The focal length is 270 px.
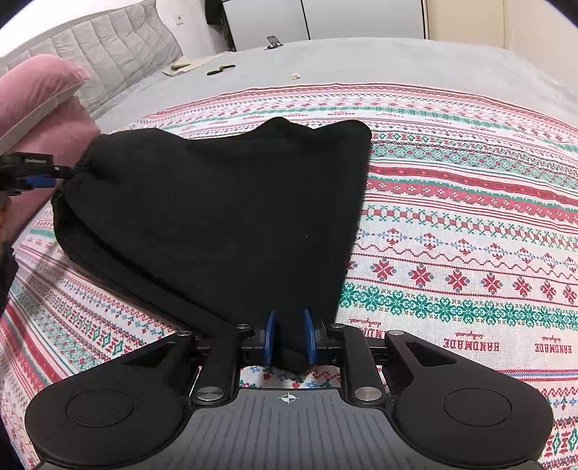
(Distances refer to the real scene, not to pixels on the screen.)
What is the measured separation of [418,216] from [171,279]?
0.19 m

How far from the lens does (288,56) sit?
70.1 centimetres

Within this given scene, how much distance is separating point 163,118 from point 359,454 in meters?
0.63

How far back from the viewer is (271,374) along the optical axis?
13.2 cm

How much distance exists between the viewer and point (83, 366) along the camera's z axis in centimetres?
16.3

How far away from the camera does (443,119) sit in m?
0.28

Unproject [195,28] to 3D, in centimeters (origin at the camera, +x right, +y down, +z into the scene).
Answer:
(-75.9, -176.4, 148.6)

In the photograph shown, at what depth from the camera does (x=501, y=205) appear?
187mm

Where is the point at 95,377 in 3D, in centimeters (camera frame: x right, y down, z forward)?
(-5.2, 3.3, 5.2)

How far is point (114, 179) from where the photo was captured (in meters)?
0.24

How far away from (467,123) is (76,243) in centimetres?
49.3

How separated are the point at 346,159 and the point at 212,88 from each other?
1.789 ft

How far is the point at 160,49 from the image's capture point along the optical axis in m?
1.17

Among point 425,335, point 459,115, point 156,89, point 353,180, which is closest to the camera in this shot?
point 425,335

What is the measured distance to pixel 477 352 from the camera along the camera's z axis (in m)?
0.12

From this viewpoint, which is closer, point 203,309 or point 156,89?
point 203,309

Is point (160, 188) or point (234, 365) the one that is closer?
point (234, 365)
